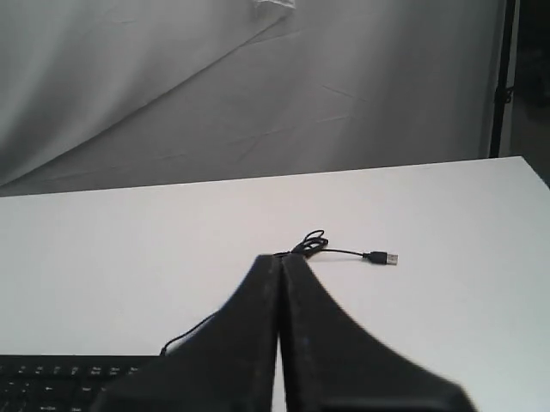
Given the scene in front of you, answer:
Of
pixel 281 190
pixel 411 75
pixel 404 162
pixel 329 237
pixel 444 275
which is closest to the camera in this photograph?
pixel 444 275

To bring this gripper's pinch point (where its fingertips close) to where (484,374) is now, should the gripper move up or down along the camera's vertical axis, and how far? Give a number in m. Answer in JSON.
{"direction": "down", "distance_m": 0.126}

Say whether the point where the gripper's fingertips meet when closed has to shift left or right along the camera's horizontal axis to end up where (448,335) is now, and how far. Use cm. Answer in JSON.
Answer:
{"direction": "right", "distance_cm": 16.4}

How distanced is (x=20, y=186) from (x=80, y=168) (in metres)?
0.203

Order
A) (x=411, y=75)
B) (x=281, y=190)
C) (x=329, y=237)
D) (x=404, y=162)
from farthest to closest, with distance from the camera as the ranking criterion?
(x=404, y=162) → (x=411, y=75) → (x=281, y=190) → (x=329, y=237)

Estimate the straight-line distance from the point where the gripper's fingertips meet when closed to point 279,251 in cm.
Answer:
43.1

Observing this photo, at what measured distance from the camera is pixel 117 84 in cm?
106.6

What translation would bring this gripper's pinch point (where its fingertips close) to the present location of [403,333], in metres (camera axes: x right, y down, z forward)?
(0.124, 0.107, 0.296)

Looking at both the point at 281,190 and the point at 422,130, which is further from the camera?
the point at 422,130

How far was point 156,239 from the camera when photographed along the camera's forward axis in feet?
2.009

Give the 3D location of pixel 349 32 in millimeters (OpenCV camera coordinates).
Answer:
(173, -363, 981)

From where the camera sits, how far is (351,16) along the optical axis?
964 mm

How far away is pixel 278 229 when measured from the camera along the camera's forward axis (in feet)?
1.933

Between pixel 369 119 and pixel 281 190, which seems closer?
pixel 281 190

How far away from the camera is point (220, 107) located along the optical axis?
108.6cm

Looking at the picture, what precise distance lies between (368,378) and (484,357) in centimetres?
39.1

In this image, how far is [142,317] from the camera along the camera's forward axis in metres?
0.483

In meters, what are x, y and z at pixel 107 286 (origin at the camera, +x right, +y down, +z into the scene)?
(-0.210, 0.122, 0.538)

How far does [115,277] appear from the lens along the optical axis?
1.806 feet

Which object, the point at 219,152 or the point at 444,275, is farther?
the point at 219,152

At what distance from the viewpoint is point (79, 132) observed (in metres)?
1.138

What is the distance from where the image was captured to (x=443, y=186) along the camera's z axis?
2.037ft

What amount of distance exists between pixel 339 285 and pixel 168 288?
20.8cm

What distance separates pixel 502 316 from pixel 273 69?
2.544ft

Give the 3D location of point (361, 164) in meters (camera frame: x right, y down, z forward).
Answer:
(0.234, -0.068, 1.137)

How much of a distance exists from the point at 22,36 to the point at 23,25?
1.07 inches

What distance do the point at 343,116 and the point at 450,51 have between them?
0.283m
